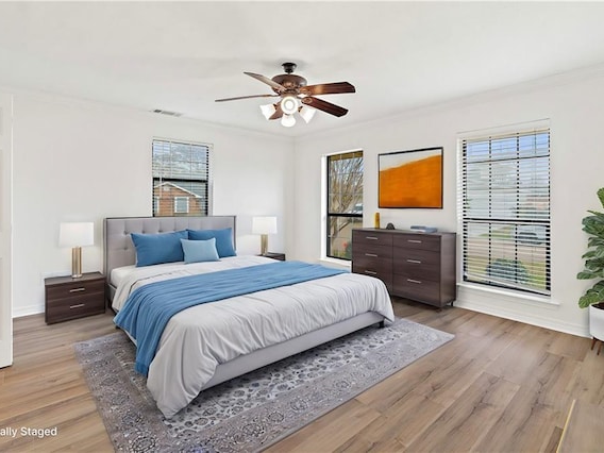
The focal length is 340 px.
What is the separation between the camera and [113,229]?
4434 millimetres

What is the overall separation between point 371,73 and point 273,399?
3125 mm

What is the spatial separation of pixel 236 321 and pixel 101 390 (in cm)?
108

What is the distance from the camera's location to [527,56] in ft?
10.1

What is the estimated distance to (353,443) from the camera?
1.93 meters

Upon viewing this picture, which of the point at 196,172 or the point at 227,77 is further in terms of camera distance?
the point at 196,172

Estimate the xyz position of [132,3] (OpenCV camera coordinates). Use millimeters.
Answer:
(-1141, -1498, 2272)

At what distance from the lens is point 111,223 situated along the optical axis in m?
4.42

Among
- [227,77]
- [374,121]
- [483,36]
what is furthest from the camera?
[374,121]

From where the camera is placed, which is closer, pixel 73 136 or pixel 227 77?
pixel 227 77

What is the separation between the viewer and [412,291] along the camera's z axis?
447 cm

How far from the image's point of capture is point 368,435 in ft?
6.57

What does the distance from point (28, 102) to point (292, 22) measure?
348cm

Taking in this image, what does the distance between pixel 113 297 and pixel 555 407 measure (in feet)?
14.5

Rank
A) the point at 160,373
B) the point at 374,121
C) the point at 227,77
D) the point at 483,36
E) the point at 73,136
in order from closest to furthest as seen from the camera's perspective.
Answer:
the point at 160,373, the point at 483,36, the point at 227,77, the point at 73,136, the point at 374,121

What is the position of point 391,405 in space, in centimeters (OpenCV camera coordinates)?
(61, 121, 230)

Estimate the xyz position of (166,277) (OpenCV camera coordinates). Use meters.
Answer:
(-1.44, 0.54, 3.58)

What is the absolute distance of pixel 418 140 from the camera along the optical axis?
4.85 meters

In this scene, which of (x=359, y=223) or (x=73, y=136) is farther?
(x=359, y=223)

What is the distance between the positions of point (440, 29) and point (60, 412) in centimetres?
380

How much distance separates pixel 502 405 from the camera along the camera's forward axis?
2302 millimetres

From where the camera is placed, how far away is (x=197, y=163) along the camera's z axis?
5.43 meters

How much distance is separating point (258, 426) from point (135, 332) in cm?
140
